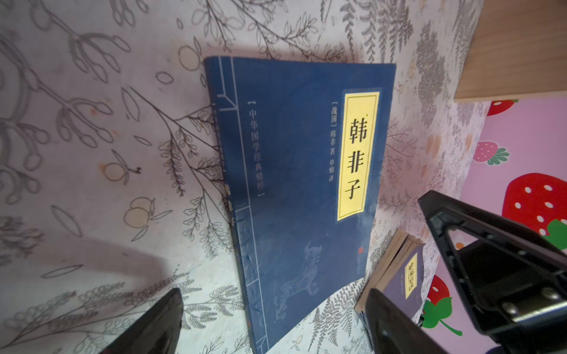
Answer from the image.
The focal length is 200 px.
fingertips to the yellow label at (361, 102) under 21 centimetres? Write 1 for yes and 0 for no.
1
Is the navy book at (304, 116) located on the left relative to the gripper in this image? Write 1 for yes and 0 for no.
0
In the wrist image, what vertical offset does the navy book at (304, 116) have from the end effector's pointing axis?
6.9 centimetres up.
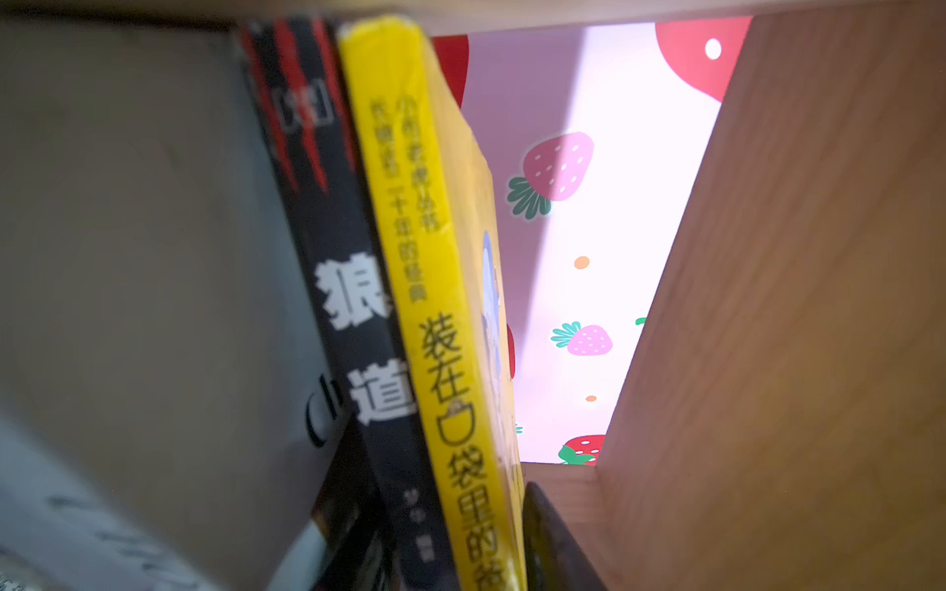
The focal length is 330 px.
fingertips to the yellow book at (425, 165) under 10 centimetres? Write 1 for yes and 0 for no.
1
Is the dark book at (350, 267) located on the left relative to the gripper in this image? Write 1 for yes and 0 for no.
1
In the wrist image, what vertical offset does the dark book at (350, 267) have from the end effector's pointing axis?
6.9 centimetres up.
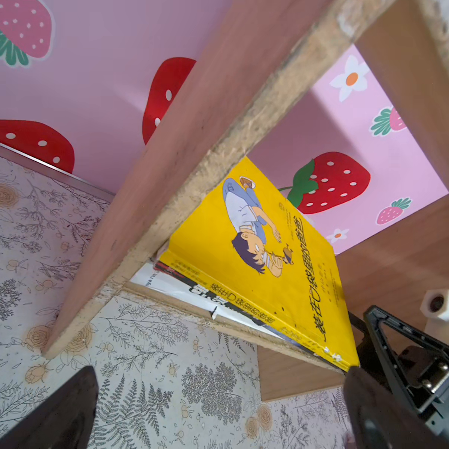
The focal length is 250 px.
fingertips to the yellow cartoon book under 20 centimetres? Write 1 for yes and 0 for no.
1
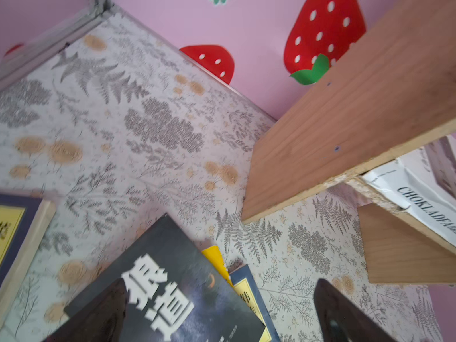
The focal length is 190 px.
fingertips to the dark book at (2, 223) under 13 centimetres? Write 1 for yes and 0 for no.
0
